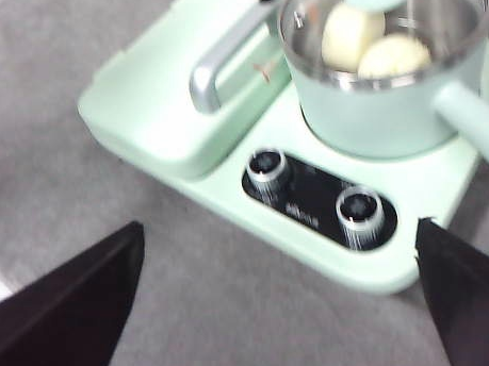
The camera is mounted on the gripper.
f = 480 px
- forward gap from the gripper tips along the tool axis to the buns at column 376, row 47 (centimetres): 26.6
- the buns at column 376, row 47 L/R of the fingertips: right
